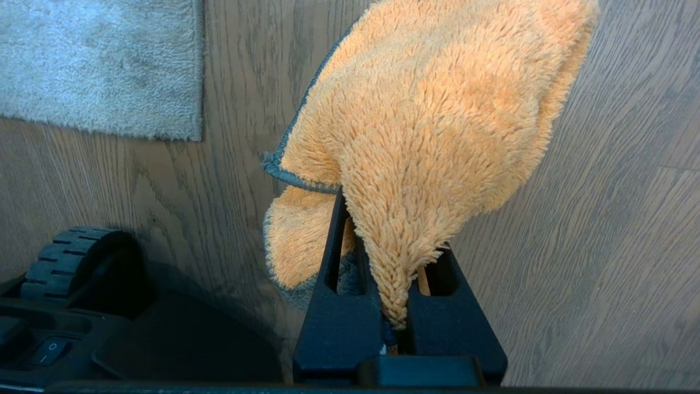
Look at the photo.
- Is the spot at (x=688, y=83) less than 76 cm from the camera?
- yes
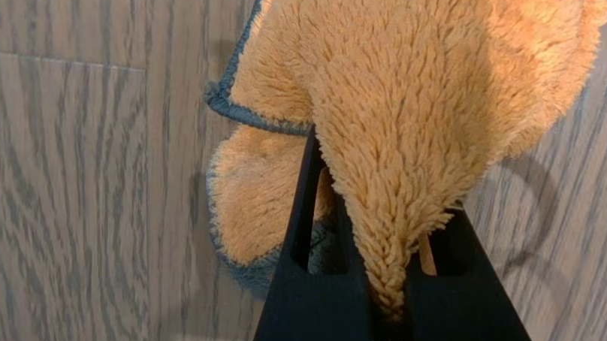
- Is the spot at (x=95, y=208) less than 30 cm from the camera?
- yes
